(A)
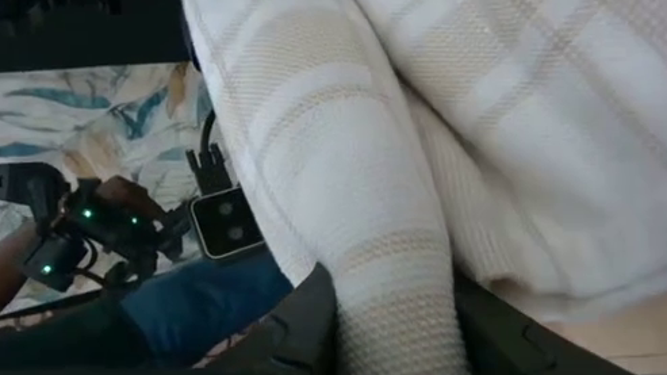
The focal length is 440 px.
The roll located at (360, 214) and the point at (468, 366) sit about 0.035 meters from each other.
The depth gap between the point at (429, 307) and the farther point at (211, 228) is 0.213 meters.
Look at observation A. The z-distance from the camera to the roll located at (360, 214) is 0.091 meters.
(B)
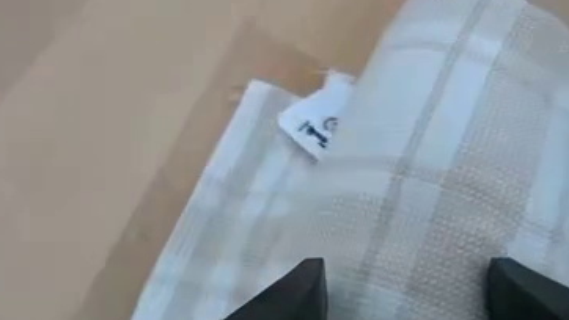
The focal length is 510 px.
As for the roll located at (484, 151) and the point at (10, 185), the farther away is the point at (10, 185).
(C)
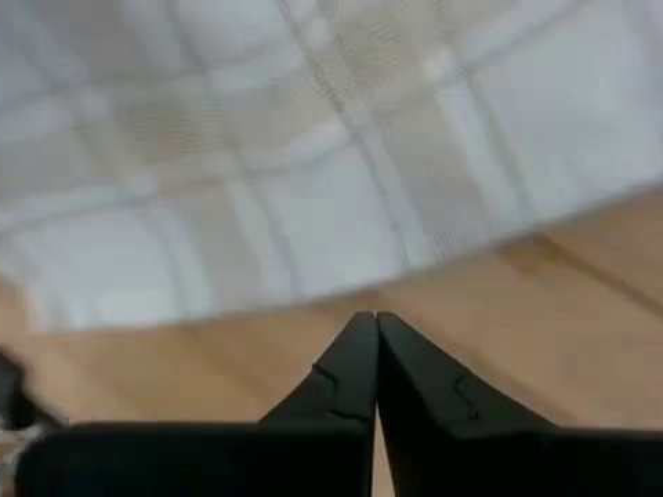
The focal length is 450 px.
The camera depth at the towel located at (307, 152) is 0.157 meters.
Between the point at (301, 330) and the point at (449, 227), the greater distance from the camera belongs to the point at (301, 330).
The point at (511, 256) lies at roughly 0.142 meters from the camera.
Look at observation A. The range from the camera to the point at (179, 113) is 2.245 meters.
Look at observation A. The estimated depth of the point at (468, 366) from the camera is 0.077 meters.
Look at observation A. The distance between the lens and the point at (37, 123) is 2.056 meters.
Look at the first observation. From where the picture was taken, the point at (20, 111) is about 2.035 meters away.
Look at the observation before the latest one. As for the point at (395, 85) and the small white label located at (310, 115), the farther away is the small white label located at (310, 115).
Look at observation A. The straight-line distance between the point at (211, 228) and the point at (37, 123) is 2.203 meters.
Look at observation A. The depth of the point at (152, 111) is 2.210 meters.
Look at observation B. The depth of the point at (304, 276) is 0.092 meters.
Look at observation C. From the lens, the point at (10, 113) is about 0.202 meters away.
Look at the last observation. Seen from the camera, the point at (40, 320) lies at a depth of 0.244 meters.
